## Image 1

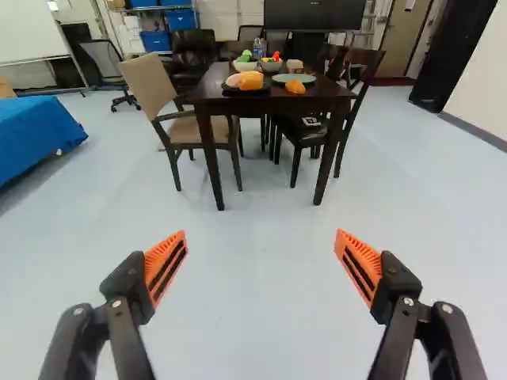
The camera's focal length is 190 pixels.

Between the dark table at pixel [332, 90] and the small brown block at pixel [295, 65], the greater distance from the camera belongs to the small brown block.
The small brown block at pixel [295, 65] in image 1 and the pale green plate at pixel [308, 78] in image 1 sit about twenty-eight centimetres from each other.
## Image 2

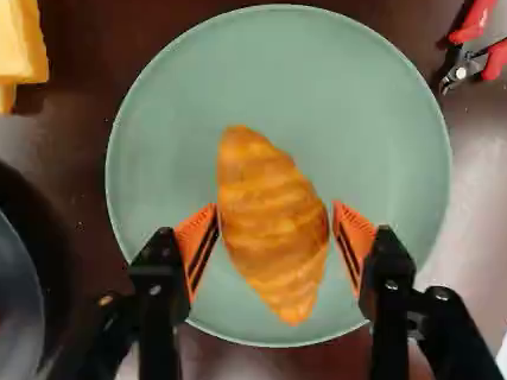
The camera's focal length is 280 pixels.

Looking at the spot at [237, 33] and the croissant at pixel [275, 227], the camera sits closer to the croissant at pixel [275, 227].
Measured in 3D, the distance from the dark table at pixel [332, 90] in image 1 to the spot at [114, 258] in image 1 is one hundred fifty centimetres.
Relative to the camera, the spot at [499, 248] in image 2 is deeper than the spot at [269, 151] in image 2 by eight centimetres.
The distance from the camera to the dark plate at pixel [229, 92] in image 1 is ninety-two centimetres.
